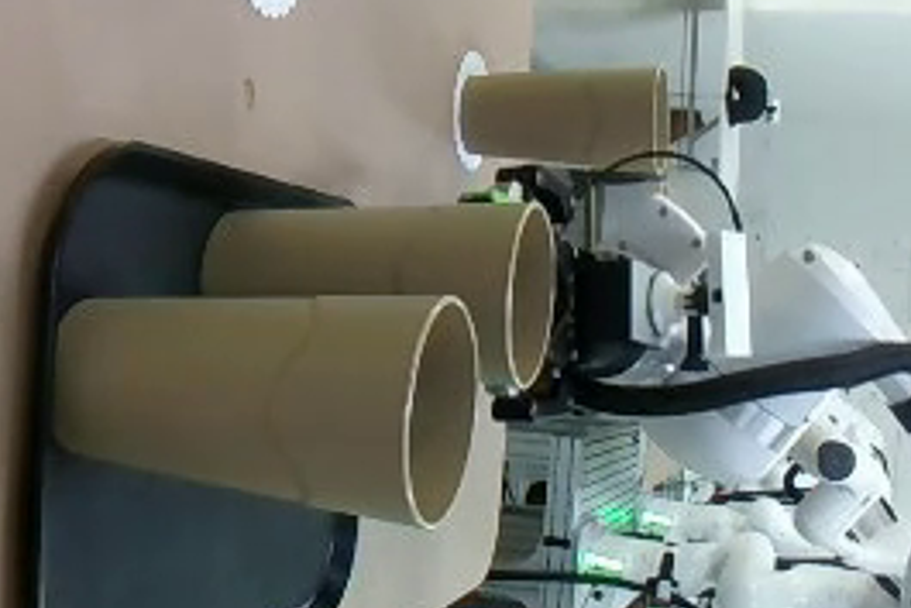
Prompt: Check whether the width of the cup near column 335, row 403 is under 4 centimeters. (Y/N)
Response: N

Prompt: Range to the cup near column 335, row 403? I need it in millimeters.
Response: 427

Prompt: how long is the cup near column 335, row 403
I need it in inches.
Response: 6.6

